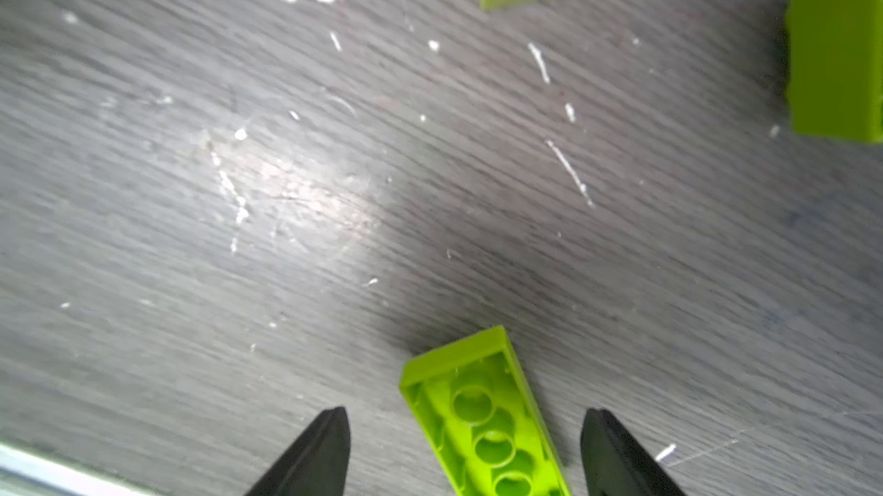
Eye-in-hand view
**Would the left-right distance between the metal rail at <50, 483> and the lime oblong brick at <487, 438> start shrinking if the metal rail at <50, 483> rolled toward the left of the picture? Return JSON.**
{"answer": "no"}

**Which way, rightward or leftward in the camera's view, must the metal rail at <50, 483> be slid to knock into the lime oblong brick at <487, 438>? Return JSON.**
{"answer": "rightward"}

